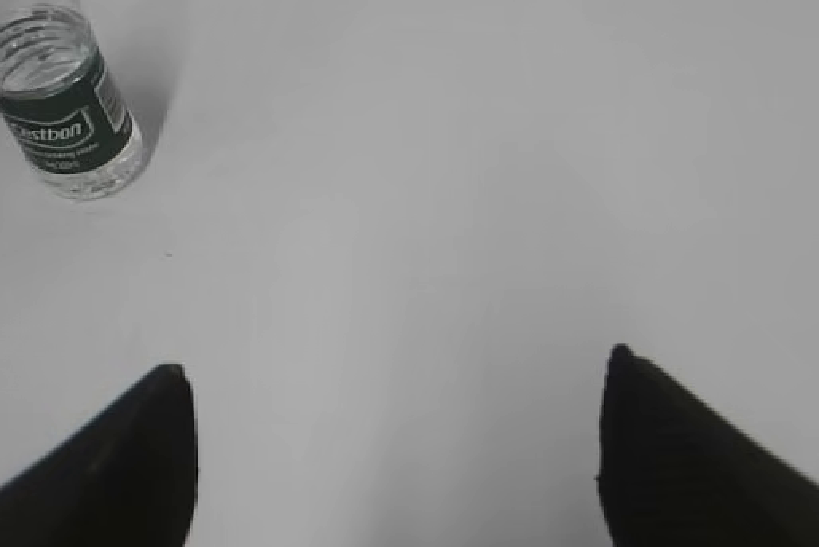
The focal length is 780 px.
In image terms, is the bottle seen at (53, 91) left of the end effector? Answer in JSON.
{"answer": true}
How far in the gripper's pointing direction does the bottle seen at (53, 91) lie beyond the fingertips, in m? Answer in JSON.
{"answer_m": 0.262}
